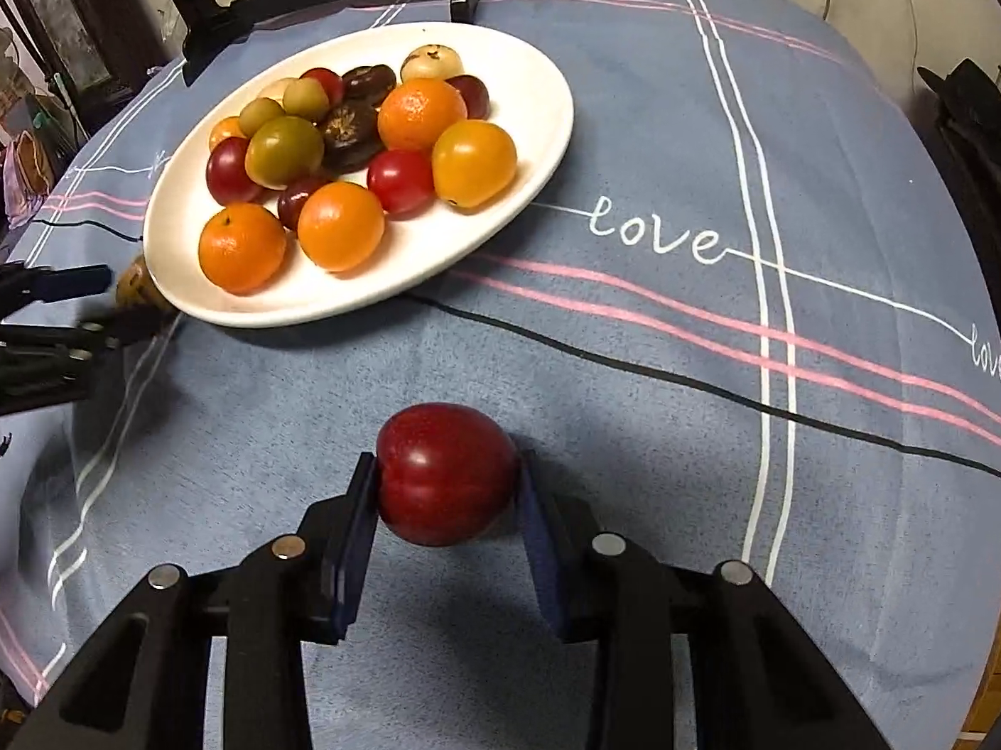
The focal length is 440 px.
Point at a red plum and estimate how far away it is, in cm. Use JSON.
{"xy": [447, 472], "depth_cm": 10.1}
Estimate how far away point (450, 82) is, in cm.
21.1
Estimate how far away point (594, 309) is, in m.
0.169
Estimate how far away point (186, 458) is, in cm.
17.6
